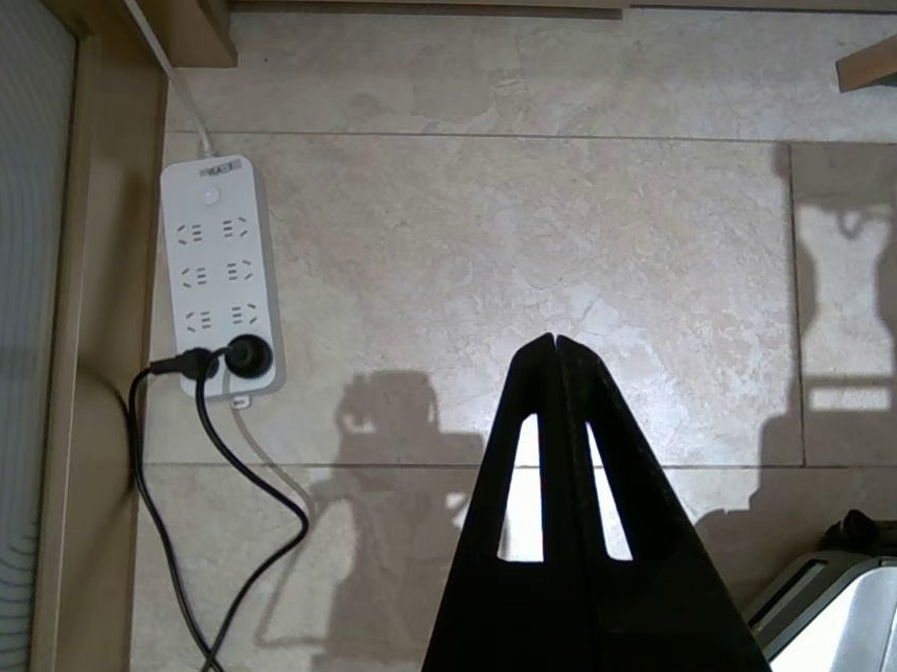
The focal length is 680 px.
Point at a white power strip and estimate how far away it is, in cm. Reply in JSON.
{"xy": [215, 217], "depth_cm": 63.5}
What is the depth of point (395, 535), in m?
0.64
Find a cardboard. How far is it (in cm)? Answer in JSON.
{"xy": [884, 64], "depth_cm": 66.9}
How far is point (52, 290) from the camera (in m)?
0.53
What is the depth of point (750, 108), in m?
0.69
